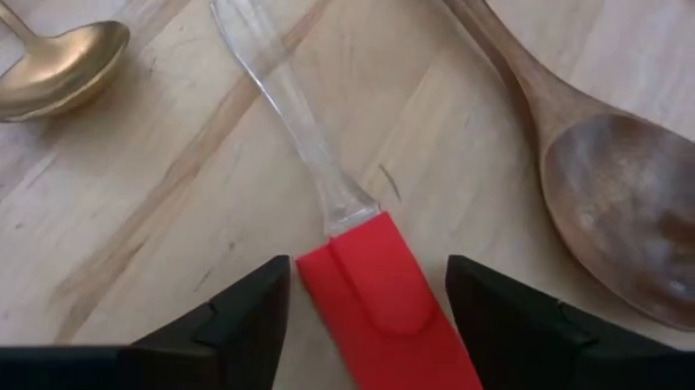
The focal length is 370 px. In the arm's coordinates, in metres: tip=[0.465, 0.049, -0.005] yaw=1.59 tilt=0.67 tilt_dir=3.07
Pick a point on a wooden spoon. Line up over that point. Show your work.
Wooden spoon: pixel (604, 194)
Spot straight below the gripper: (368, 270)
Error right in the image ≈ 0.068 m
Error up in the image ≈ 0.021 m
Image right, in the arm's axes = (cos(yaw), sin(yaw)) = (cos(1.59), sin(1.59)) = (-0.019, 1.000)
Image up, in the arm's axes = (-sin(yaw), cos(yaw)) = (-1.000, -0.019)
Move = error right × image right + error up × image up = 0.068 × (-0.019, 1.000) + 0.021 × (-1.000, -0.019) = (-0.022, 0.068) m
Goal = tip + move = (0.465, 0.049) + (-0.022, 0.068) = (0.443, 0.117) m
Distance to move = √((-0.022)² + 0.068²) = 0.071 m
Lined up before the move (within 0.02 m)? 0.071 ≥ 0.02, so no
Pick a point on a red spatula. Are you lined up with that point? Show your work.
Red spatula: pixel (393, 308)
Spot straight below the gripper: (368, 270)
Error right in the image ≈ 0.005 m
Error up in the image ≈ -0.011 m
Image right, in the arm's axes = (cos(yaw), sin(yaw)) = (cos(1.59), sin(1.59)) = (-0.019, 1.000)
Image up, in the arm's axes = (-sin(yaw), cos(yaw)) = (-1.000, -0.019)
Move = error right × image right + error up × image up = 0.005 × (-0.019, 1.000) + (-0.011) × (-1.000, -0.019) = (0.011, 0.005) m
Goal = tip + move = (0.465, 0.049) + (0.011, 0.005) = (0.476, 0.054) m
Distance to move = √(0.011² + 0.005²) = 0.012 m
Lined up (within 0.02 m)? 0.012 < 0.02, so yes
